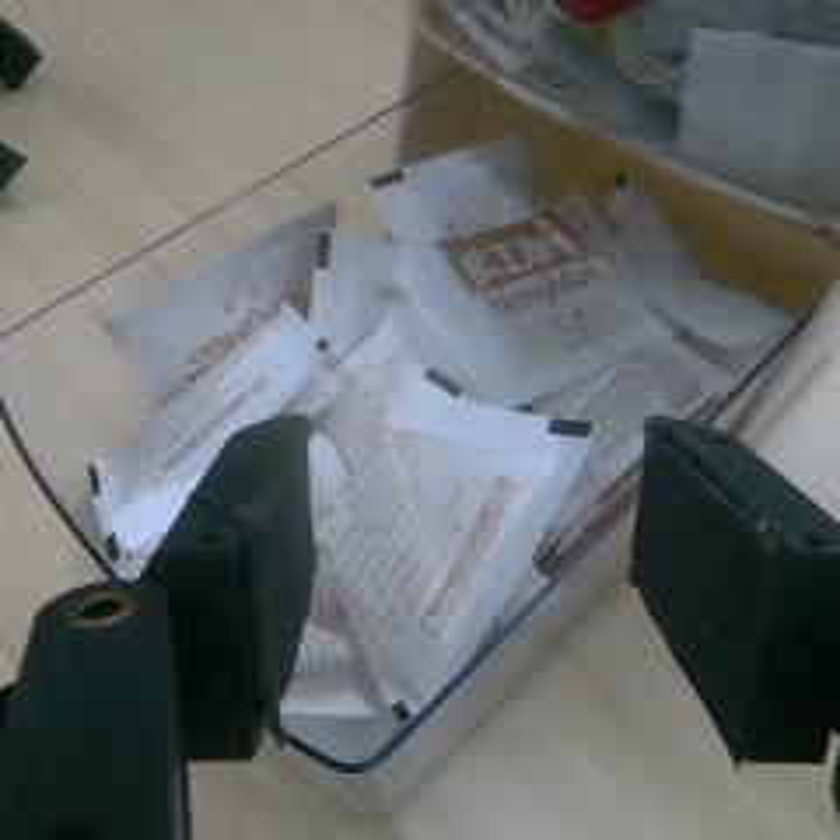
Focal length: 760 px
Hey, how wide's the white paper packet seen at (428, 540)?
3.7 cm.
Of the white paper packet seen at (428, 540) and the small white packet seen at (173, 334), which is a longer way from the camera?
The small white packet.
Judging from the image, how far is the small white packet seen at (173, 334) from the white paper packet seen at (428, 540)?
8.7 cm.
